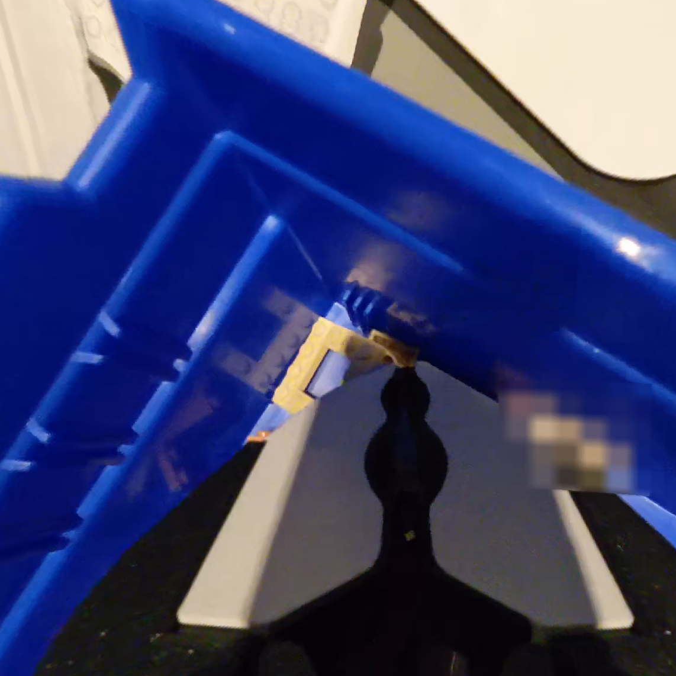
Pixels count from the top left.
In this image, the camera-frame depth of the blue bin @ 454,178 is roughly 0.06 m.
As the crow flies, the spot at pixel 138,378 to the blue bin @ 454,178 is 0.08 m.
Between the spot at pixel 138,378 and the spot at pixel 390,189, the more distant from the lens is the spot at pixel 138,378.
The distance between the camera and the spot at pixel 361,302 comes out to 0.14 m.
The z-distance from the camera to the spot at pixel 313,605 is 0.06 m.
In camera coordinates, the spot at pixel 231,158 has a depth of 0.10 m.
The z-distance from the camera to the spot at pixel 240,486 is 0.09 m.
